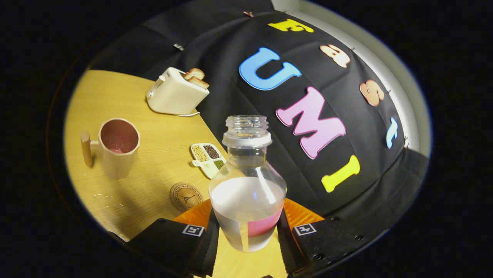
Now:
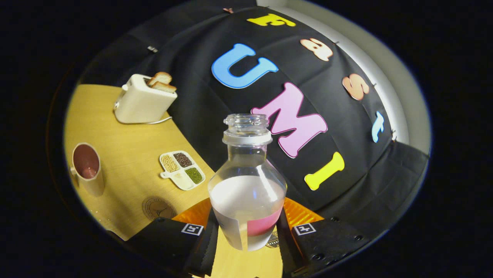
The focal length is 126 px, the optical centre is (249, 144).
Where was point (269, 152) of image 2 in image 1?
[291, 152]
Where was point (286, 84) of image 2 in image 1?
[309, 88]
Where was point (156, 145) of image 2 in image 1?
[187, 136]
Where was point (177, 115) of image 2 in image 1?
[205, 111]
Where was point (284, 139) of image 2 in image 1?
[305, 140]
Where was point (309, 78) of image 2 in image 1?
[329, 83]
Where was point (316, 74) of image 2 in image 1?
[335, 80]
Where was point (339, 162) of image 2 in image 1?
[354, 165]
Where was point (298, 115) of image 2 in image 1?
[319, 118]
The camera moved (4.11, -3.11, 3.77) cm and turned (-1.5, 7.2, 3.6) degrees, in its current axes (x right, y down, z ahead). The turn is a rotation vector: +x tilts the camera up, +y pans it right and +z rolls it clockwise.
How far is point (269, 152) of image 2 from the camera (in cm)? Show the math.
Same point in image 1: (291, 152)
Lens distortion: small
Corrected for the turn = (291, 152) rotated by (1.5, -7.2, -3.6) degrees = (274, 146)
Disparity in y = 146 − 152 = -6 px, too small to triangulate
Depth ≈ 63.8 cm
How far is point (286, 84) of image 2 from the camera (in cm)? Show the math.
Same point in image 1: (309, 88)
Lens distortion: too large to triangulate
Depth ≈ 57.0 cm
